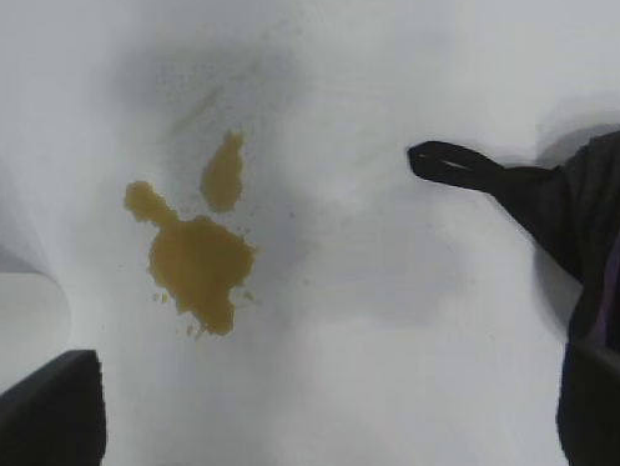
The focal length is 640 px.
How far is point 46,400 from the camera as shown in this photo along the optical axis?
0.330ft

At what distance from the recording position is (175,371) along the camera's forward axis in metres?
0.327

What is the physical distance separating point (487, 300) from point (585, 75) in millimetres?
103

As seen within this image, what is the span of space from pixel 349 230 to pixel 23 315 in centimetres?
16.4

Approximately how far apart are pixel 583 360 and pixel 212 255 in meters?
0.234

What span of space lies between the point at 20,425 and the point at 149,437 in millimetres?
252

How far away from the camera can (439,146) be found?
0.937 feet

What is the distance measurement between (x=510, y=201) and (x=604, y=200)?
3.9 centimetres

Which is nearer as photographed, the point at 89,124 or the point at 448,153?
the point at 448,153

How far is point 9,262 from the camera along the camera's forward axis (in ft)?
1.198

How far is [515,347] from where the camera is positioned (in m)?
0.273

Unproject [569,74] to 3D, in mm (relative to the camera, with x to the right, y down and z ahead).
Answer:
(110, -67, 270)

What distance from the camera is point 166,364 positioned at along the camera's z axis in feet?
1.080

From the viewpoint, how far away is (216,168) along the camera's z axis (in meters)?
0.325

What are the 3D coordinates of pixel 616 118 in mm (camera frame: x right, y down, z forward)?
(126, -47, 263)

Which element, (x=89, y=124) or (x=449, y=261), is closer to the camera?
(x=449, y=261)

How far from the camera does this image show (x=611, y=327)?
0.784 ft

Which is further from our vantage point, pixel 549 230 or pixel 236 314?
pixel 236 314

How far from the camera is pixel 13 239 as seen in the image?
36.5 cm

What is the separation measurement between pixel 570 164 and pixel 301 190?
0.399 feet

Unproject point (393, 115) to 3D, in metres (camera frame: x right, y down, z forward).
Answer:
(0.039, -0.054, 0.295)
